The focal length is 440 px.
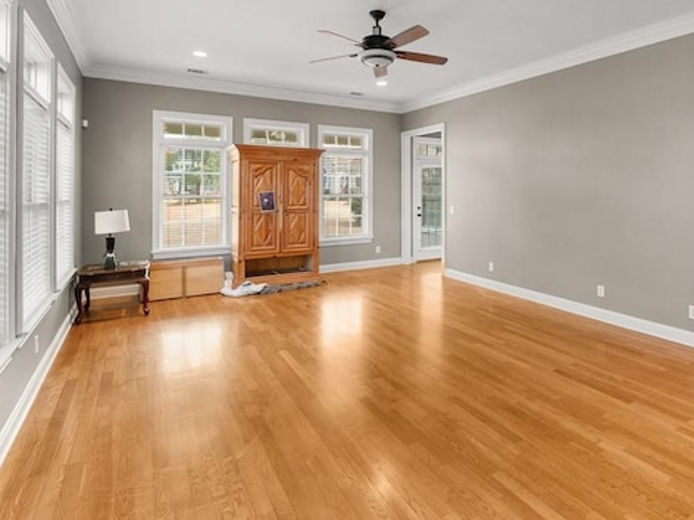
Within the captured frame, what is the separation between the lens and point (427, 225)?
8.71 m

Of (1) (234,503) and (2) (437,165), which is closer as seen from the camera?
(1) (234,503)

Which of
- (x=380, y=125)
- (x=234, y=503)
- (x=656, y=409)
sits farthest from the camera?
(x=380, y=125)

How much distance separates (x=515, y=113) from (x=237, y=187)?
3894mm

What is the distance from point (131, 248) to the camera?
20.4ft

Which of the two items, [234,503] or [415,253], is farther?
[415,253]

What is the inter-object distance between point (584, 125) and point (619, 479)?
12.7 feet

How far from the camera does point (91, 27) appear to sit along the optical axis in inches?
177

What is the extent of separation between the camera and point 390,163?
7.93 metres

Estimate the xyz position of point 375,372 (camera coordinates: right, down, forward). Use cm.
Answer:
(23, 85, 336)

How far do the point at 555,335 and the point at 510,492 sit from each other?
2491 mm

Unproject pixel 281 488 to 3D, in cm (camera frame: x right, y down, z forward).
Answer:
(-29, 104, 208)

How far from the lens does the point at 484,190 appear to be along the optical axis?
20.1 ft

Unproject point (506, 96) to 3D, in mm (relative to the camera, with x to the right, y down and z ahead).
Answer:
(2144, -2194, 5625)

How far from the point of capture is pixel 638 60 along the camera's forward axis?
157 inches

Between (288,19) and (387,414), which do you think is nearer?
(387,414)

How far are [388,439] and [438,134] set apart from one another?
6.90 meters

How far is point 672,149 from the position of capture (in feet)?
12.3

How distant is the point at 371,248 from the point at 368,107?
248 cm

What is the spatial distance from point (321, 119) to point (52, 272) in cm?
462

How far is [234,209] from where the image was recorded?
21.2 feet

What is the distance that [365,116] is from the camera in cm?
763

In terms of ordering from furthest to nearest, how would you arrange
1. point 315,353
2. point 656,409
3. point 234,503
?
point 315,353
point 656,409
point 234,503
